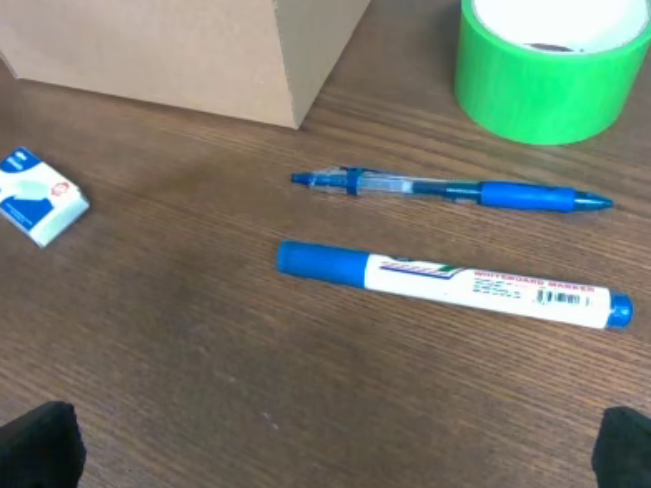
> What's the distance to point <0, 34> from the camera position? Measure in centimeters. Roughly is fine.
31
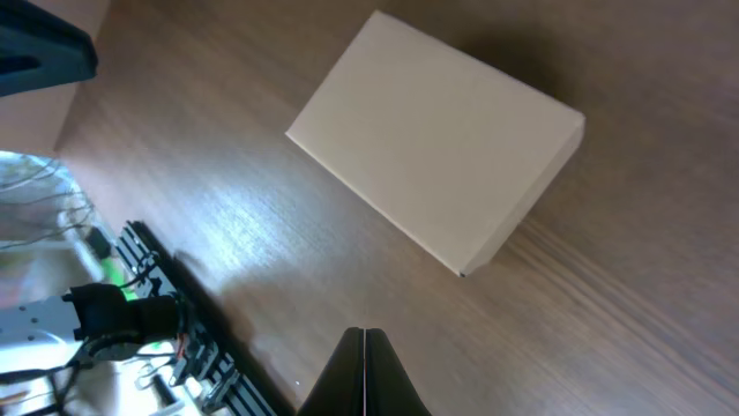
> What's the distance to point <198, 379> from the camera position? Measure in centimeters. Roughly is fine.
51
